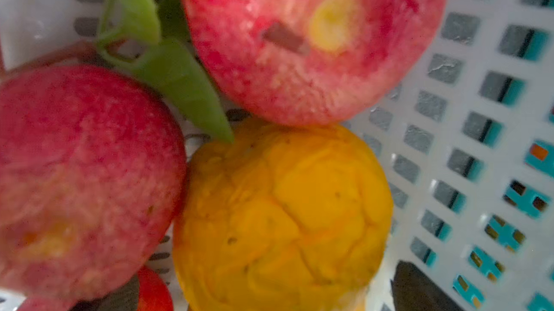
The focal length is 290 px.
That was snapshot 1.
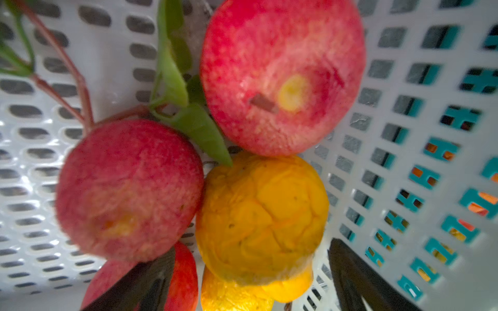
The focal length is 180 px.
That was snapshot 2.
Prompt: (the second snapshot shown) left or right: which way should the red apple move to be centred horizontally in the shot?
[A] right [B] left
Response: A

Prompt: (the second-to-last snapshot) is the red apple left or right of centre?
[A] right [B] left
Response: B

